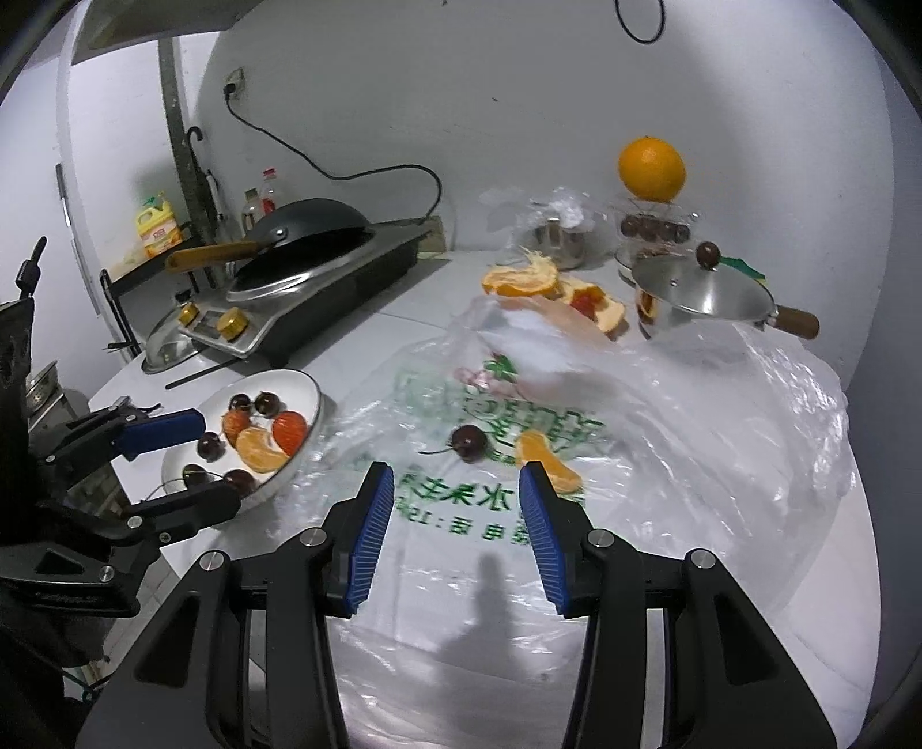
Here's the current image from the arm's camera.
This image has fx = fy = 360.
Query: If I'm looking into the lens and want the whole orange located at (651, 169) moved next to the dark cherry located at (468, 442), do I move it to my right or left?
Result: Right
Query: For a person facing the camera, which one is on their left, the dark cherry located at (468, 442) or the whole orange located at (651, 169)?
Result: The whole orange
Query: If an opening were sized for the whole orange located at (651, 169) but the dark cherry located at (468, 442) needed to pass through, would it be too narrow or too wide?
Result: Too wide
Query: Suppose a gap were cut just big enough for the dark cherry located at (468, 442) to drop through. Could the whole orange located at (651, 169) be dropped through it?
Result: No
